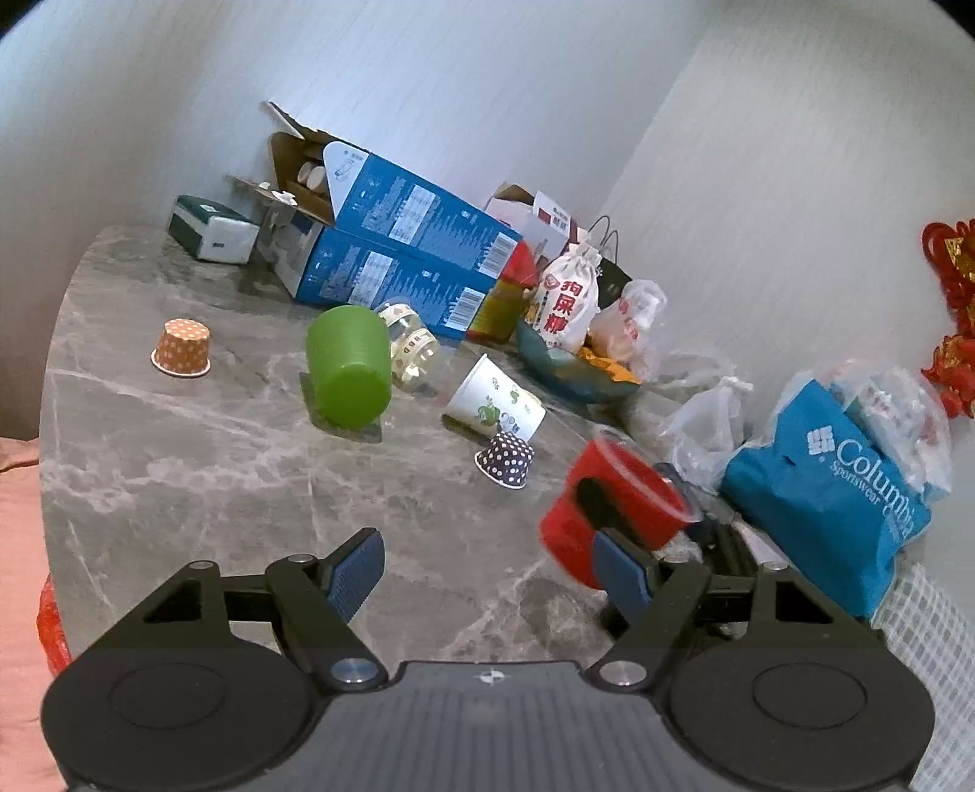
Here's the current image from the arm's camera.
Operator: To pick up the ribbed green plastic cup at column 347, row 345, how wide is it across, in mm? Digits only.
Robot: 61
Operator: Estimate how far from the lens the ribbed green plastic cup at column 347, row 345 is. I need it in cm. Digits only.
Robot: 31.6
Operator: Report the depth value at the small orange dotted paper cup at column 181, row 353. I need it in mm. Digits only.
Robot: 263
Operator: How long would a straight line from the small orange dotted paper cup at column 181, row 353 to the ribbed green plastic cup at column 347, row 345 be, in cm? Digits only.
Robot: 12.4
